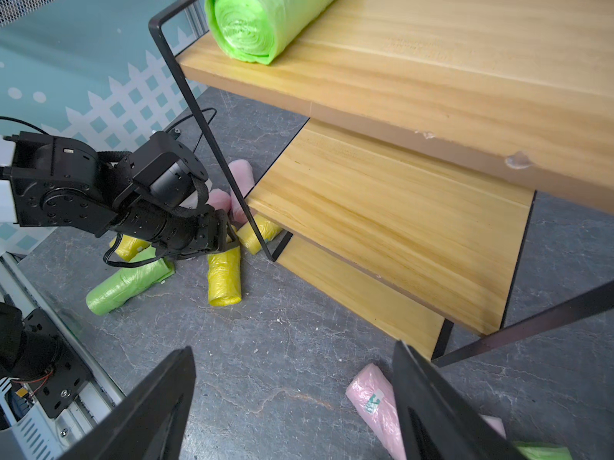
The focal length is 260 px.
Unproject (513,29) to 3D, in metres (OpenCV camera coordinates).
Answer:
(0.119, -0.108, 0.154)

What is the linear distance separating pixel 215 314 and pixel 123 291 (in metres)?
0.169

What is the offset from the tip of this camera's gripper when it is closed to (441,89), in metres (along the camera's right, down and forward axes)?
(0.075, -0.115, 0.040)

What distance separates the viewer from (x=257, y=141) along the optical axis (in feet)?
2.128

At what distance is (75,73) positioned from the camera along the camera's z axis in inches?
20.90

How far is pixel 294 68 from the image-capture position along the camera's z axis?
16.1cm

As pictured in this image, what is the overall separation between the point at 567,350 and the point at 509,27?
16.43 inches

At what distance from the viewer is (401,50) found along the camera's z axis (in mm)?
157

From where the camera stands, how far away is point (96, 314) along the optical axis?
0.430 meters

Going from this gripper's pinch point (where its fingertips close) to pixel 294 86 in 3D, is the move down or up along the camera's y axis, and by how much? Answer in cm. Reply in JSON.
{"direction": "up", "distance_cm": 12.8}

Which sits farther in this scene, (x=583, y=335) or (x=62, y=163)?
(x=583, y=335)

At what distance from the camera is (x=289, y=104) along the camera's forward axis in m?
0.155

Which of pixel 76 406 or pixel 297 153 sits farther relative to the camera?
pixel 76 406

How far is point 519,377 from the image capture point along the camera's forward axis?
1.211 feet

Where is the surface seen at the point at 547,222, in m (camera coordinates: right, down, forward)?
(0.410, -0.012, 0.472)

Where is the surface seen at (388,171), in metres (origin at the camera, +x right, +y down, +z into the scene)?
(0.102, -0.070, 0.332)

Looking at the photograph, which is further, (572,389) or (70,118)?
(70,118)

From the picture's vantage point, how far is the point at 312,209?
31.4cm

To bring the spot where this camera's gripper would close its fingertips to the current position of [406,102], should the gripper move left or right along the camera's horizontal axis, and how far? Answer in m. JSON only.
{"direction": "right", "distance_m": 0.057}

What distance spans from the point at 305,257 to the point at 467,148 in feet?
1.200

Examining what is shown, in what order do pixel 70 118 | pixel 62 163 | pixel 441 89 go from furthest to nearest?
pixel 70 118 → pixel 62 163 → pixel 441 89

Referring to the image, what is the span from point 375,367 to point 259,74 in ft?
1.152

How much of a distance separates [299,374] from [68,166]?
37.2 centimetres

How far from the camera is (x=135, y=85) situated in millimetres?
648

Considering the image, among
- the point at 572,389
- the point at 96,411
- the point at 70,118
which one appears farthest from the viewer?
the point at 70,118

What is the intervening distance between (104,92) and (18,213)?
54.4 cm

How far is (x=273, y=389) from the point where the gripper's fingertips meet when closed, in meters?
0.335
